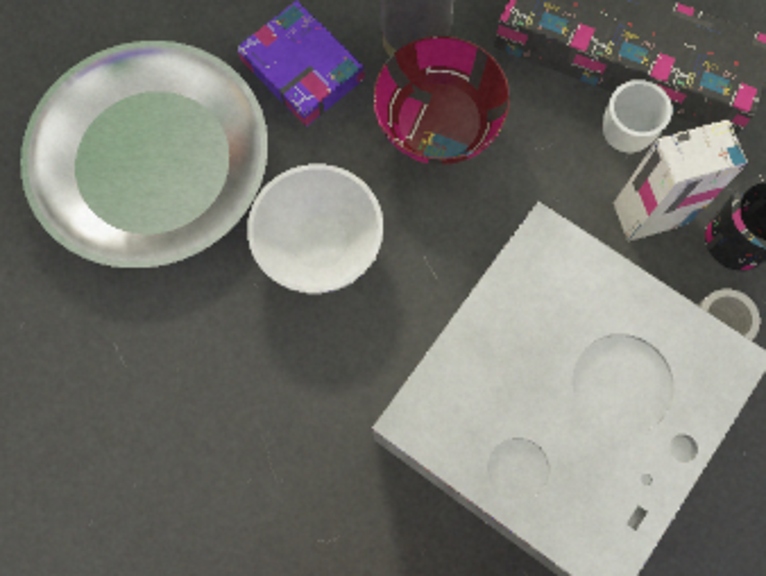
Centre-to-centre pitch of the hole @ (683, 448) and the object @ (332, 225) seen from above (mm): 244
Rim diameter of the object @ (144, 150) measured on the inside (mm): 150
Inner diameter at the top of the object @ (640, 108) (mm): 34
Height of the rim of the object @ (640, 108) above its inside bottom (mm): 25
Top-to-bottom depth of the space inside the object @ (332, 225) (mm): 29
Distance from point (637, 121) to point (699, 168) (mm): 118
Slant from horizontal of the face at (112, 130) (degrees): 0
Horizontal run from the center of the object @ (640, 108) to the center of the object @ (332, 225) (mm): 222
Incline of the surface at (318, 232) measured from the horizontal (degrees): 0
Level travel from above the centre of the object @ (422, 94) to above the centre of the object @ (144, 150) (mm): 193
